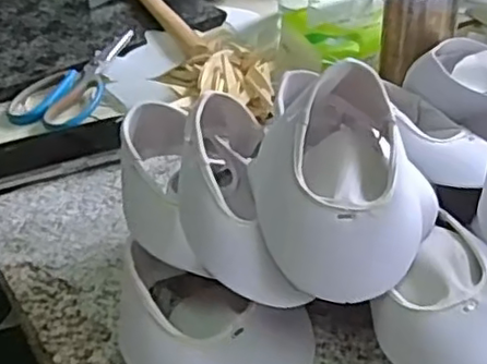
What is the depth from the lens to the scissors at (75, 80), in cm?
81.8
